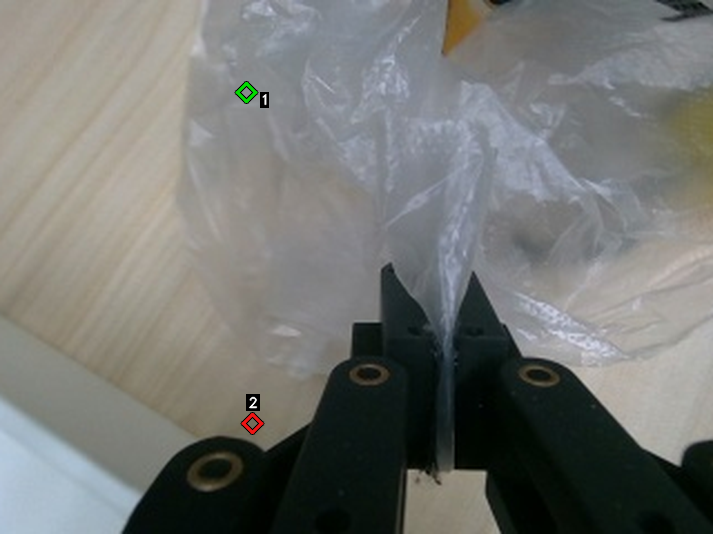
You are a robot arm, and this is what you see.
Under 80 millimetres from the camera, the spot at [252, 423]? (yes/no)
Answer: No.
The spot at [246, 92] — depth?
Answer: 199 millimetres.
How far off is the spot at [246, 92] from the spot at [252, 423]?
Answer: 130 millimetres.
